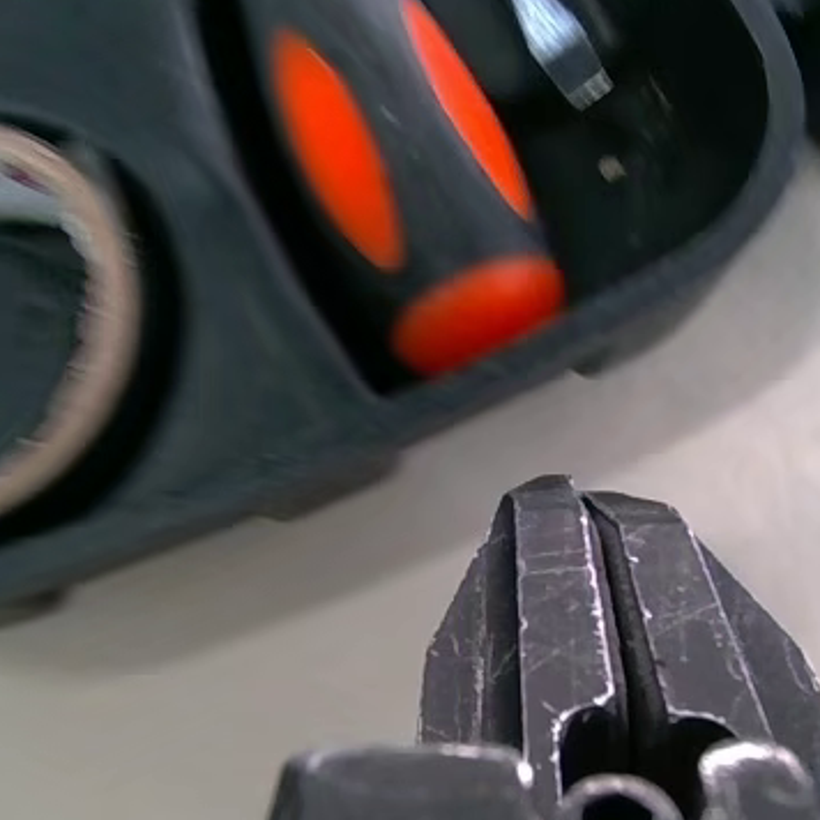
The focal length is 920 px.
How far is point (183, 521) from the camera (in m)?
0.105
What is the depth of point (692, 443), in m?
0.124
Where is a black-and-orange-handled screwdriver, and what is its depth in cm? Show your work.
Position in the image: (397, 143)
Edge pixels: (298, 172), (477, 87)
Span in the image = sqrt((477 - 298)^2 + (172 - 87)^2) = 198 px
Physical span: about 2.6 cm
Distance = focal length * physical span / span in the image = 920 * 2.6 / 198 = 12.1 cm
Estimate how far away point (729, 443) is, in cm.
12.4
